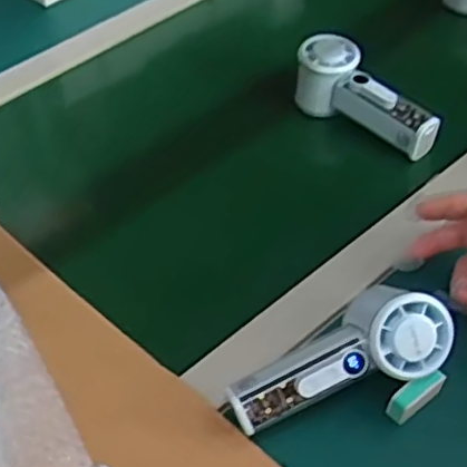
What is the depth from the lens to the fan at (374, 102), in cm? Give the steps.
Edges: (297, 62), (441, 126)
Real span across the view ≈ 15.1 cm
Span in pixels = √((441 - 297)² + (126 - 62)²) = 158 px
Focal length ≈ 730 px
Depth = focal length × real span / span in pixels = 730 × 15.1 / 158 = 69.8 cm
